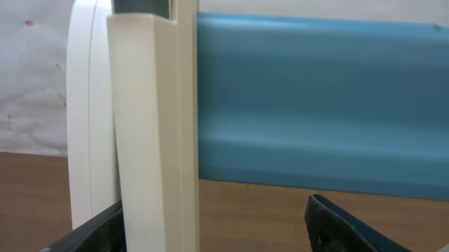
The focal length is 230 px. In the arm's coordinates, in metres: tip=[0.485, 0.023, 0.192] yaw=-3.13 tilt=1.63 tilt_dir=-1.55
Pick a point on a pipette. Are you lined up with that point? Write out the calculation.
Pipette: pixel (151, 126)
Where the gripper would land, going straight down: (223, 197)
Error right in the picture ≈ -0.020 m
Error up in the picture ≈ -0.023 m (measured parallel to the ground, though from here the point appears above the landing spot)
Picture right, in the arm's axes = (cos(yaw), sin(yaw)) = (cos(-3.13), sin(-3.13)) = (-1.000, -0.012)
Picture up, in the arm's axes = (-sin(yaw), cos(yaw)) = (0.012, -1.000)
Move = error right × picture right + error up × picture up = -0.020 × (-1.000, -0.012) + (-0.023) × (0.012, -1.000) = (0.020, 0.023) m
Goal = tip + move = (0.485, 0.023) + (0.020, 0.023) = (0.505, 0.046) m
Length of the move = √(0.020² + 0.023²) = 0.030 m
Lined up (within 0.02 m)? 0.030 ≥ 0.02, so no
